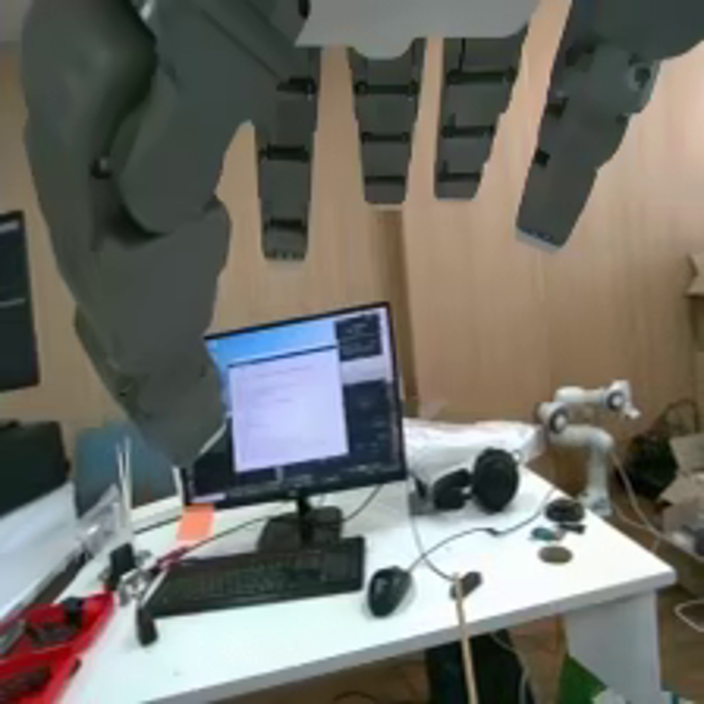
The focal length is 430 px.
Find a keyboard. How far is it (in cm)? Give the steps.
Pixel: (334, 567)
Opposite edges: (156, 592), (361, 564)
Apparent size = √((361 − 156)² + (592 − 564)²) = 207 px
Physical size ≈ 41.9 cm
Distance from the camera = focal length × physical size ÷ apparent size = 430 × 41.9 ÷ 207 = 87.0 cm
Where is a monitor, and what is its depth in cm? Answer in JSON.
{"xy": [312, 403], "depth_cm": 101.6}
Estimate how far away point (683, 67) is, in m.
2.77
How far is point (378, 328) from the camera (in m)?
1.02
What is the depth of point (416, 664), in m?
1.62
